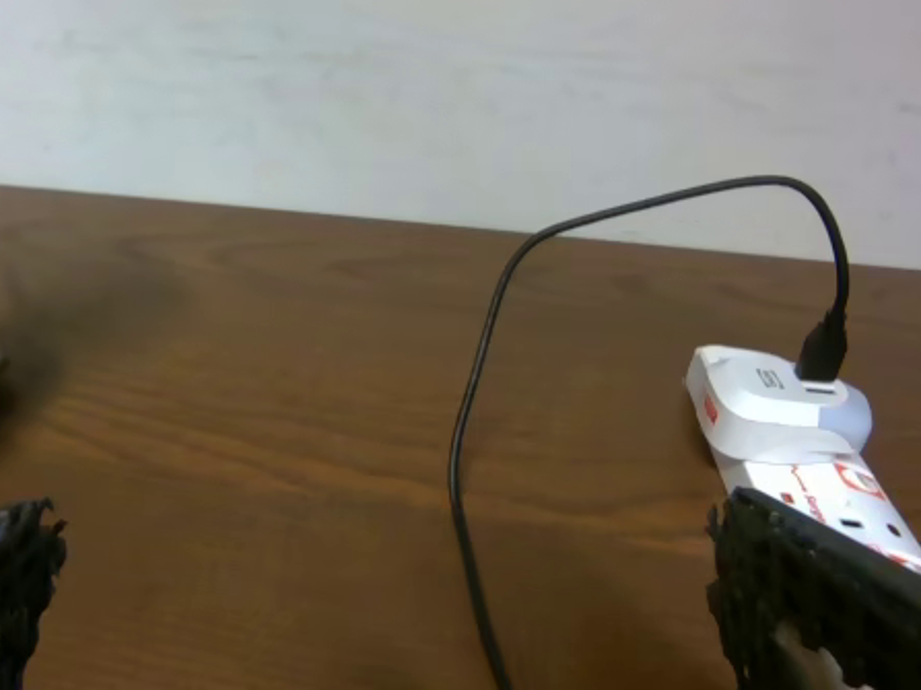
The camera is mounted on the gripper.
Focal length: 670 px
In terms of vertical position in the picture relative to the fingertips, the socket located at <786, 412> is further up.
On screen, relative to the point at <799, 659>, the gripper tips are higher.
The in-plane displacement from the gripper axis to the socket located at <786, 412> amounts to 19.4 centimetres to the right and 9.8 centimetres down.
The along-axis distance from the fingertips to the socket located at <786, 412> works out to 19.2 centimetres.
